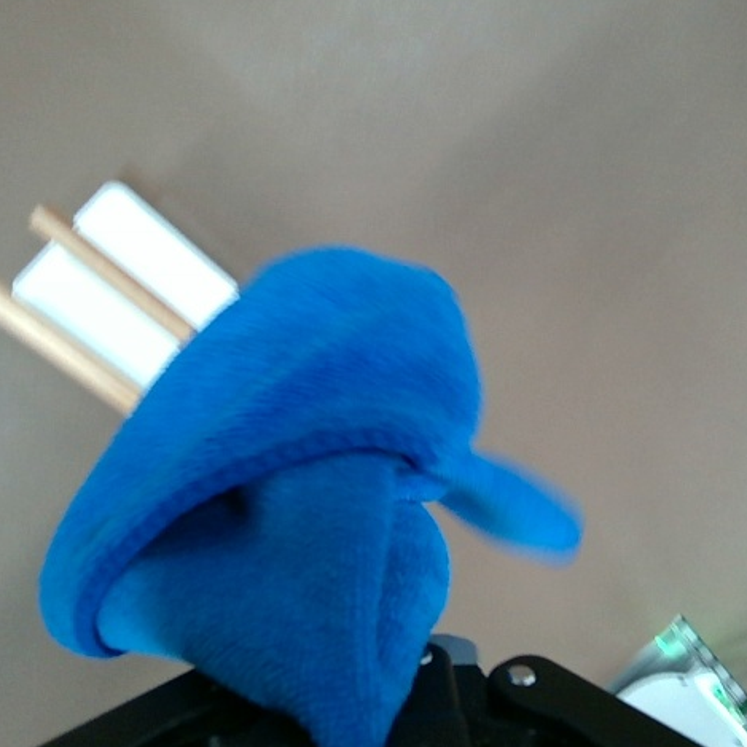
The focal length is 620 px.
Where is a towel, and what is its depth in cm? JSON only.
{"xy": [284, 497], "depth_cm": 11.2}
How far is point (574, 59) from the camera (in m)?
0.48
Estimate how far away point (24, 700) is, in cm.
48.0
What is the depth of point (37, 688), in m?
0.48
